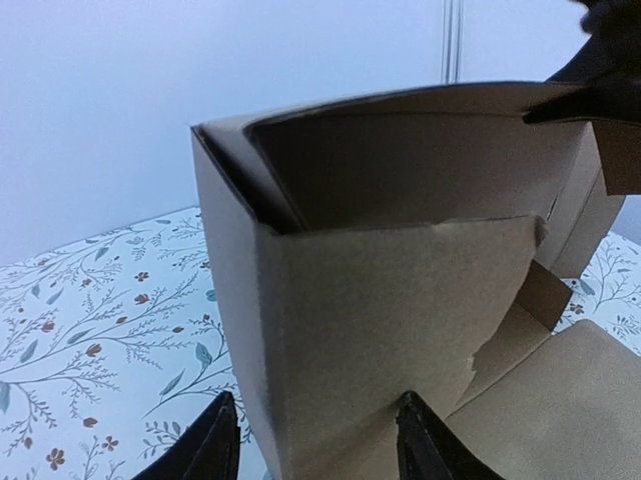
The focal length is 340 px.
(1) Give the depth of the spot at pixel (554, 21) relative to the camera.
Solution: Depth: 428 millimeters.
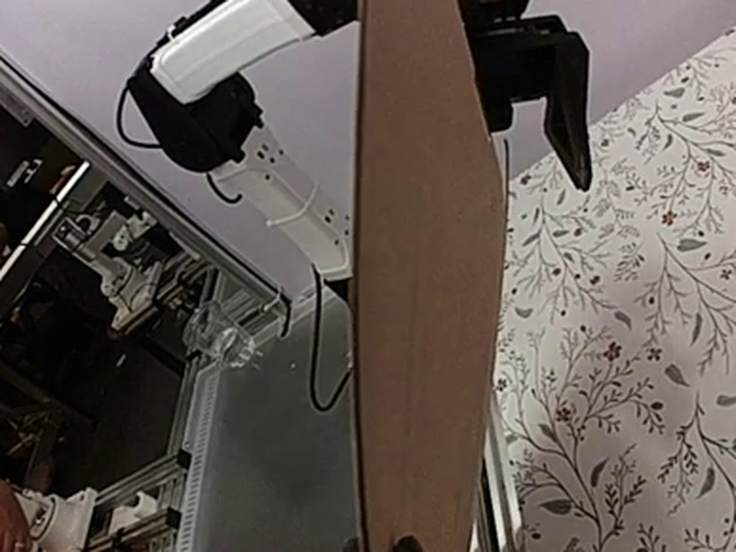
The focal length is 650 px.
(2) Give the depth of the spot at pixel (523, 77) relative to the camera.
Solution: Depth: 357 millimeters.
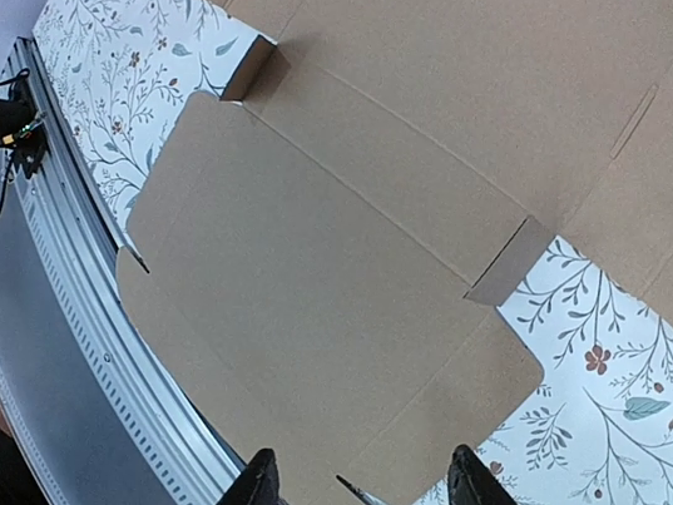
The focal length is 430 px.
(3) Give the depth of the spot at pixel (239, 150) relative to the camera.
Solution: Depth: 338 millimeters.
